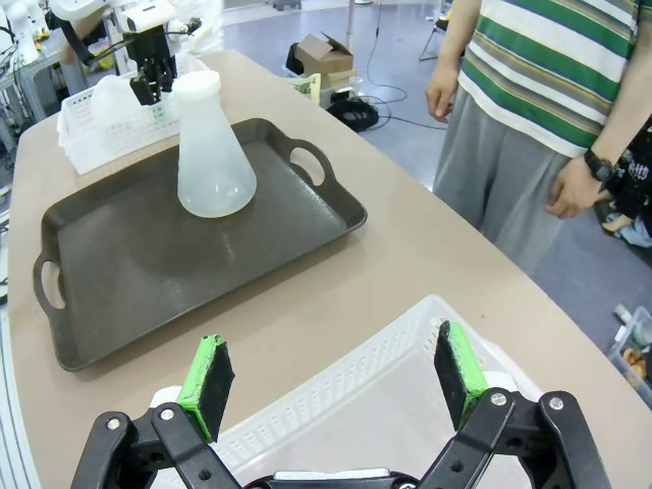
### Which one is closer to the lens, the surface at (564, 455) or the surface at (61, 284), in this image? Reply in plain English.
The surface at (564, 455) is in front.

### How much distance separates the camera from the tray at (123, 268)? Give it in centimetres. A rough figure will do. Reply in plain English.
The camera is 40 centimeters from the tray at (123, 268).

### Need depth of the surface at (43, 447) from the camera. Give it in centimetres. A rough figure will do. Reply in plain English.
Around 26 centimeters.

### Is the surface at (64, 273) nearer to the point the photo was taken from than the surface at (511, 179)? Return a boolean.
True

